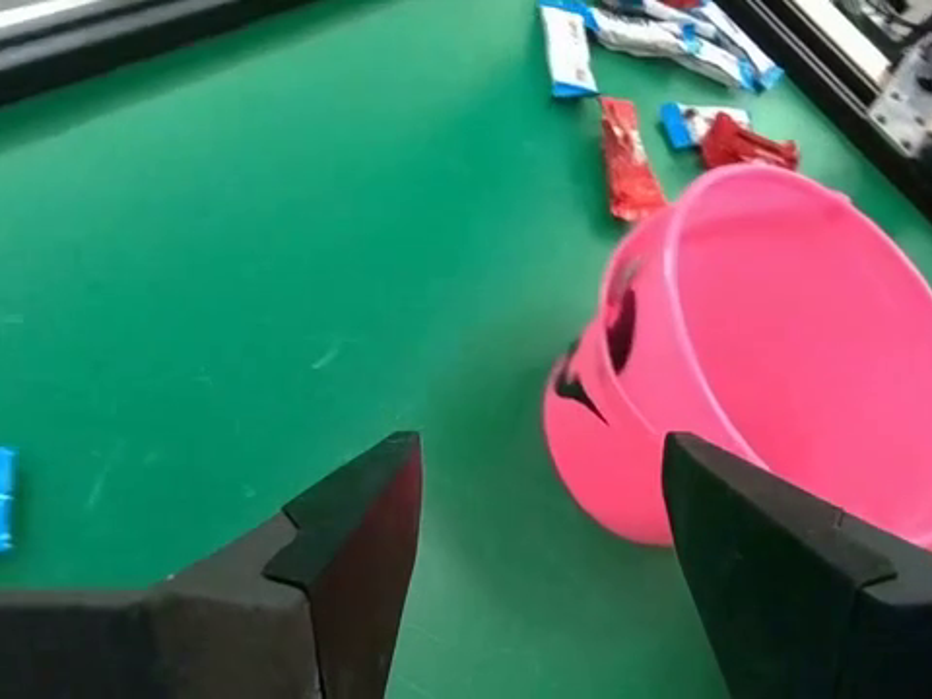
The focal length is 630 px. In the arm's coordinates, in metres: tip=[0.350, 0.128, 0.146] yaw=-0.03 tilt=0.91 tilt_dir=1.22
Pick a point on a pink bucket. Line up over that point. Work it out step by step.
Pink bucket: pixel (781, 369)
Where the gripper would land: (366, 589)
Error right in the image ≈ 0.185 m
Error up in the image ≈ 0.106 m
Image right, in the arm's axes = (cos(yaw), sin(yaw)) = (cos(-0.03), sin(-0.03)) = (1.000, -0.030)
Image up, in the arm's axes = (-sin(yaw), cos(yaw)) = (0.030, 1.000)
Move = error right * image right + error up * image up = 0.185 * (1.000, -0.030) + 0.106 * (0.030, 1.000) = (0.188, 0.100) m
Goal = tip + move = (0.350, 0.128) + (0.188, 0.100) = (0.538, 0.228) m
Length of the move = sqrt(0.188^2 + 0.100^2) = 0.213 m
Lined up already (within 0.02 m)? 0.213 >= 0.02, so no
